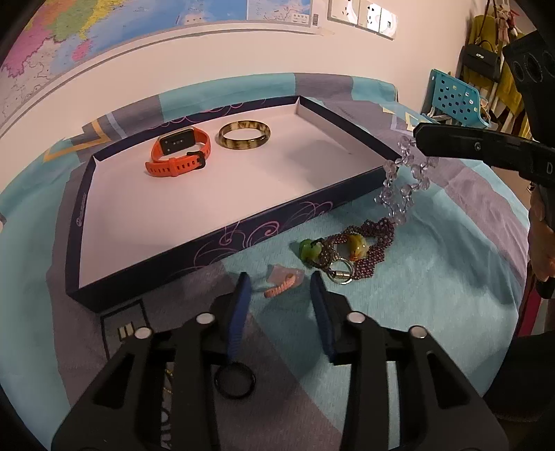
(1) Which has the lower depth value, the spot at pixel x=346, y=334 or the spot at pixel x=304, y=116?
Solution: The spot at pixel x=346, y=334
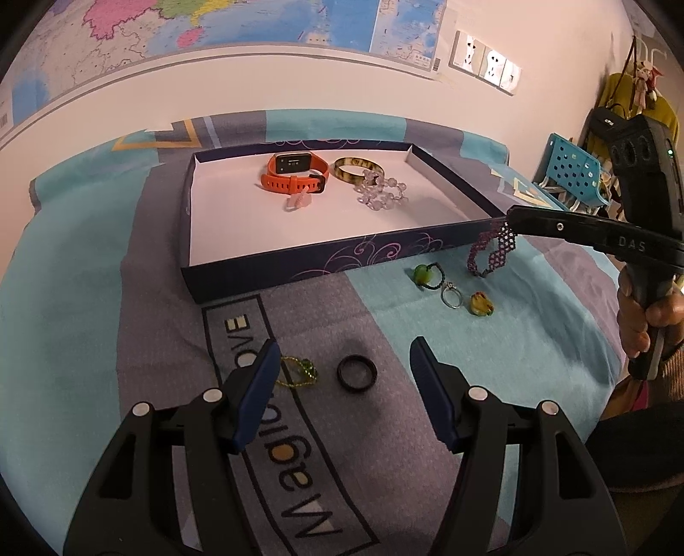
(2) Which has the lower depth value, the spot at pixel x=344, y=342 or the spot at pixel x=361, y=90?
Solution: The spot at pixel x=344, y=342
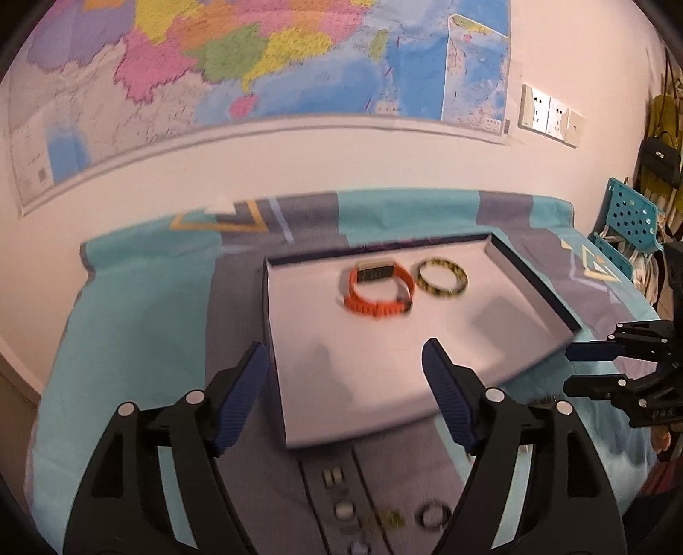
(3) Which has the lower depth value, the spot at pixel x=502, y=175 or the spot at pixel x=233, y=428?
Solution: The spot at pixel x=233, y=428
